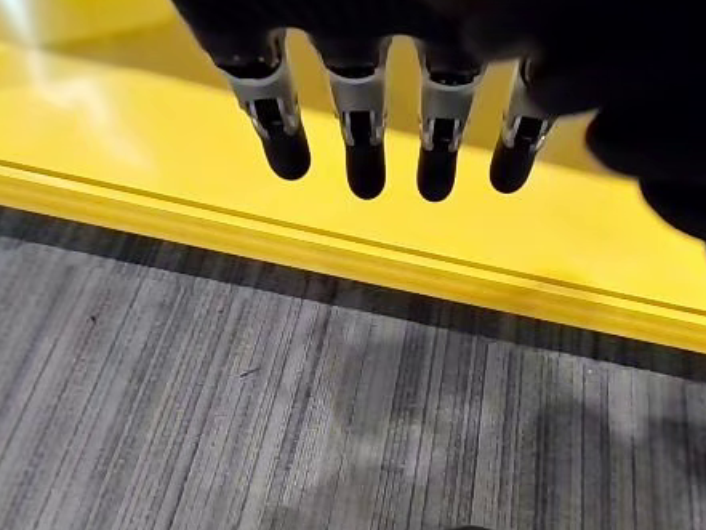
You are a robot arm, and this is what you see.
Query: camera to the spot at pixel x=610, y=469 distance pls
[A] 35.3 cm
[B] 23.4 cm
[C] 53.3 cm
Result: [C] 53.3 cm
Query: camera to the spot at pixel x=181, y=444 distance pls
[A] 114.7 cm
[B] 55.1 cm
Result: [B] 55.1 cm
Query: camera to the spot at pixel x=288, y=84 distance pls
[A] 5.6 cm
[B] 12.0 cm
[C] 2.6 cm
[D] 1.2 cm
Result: [B] 12.0 cm
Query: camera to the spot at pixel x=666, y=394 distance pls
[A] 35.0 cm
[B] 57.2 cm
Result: [B] 57.2 cm
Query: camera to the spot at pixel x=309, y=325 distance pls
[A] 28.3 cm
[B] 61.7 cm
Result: [B] 61.7 cm
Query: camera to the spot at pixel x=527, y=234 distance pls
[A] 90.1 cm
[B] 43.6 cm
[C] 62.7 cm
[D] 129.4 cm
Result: [B] 43.6 cm
